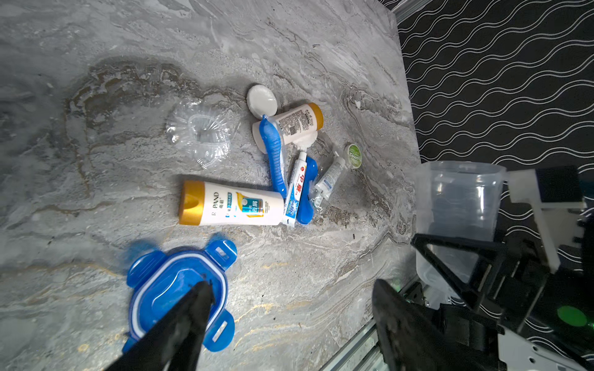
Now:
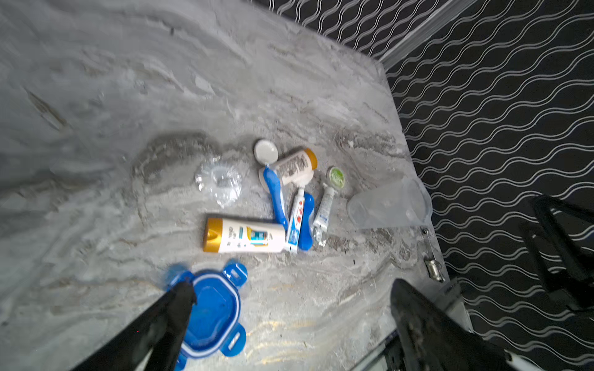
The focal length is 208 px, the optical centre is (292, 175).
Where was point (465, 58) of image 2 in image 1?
[492, 16]
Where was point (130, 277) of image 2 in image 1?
[69, 258]
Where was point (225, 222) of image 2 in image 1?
[208, 187]
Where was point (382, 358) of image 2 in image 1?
[374, 332]
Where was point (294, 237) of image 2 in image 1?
[292, 208]
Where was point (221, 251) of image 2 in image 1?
[203, 224]
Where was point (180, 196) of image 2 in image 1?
[145, 150]
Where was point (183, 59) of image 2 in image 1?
out of view
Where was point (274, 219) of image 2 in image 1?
[271, 186]
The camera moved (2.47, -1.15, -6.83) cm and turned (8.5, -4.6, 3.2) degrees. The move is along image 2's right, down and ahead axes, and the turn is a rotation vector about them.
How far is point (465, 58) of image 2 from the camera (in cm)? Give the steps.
In image 1: (492, 16)
Lens distortion: small, but non-square pixels can throw off triangulation
Depth by eye ≈ 60.1 cm
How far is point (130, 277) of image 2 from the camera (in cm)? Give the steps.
In image 1: (69, 258)
Lens distortion: small, but non-square pixels can throw off triangulation
Depth by eye ≈ 23.5 cm
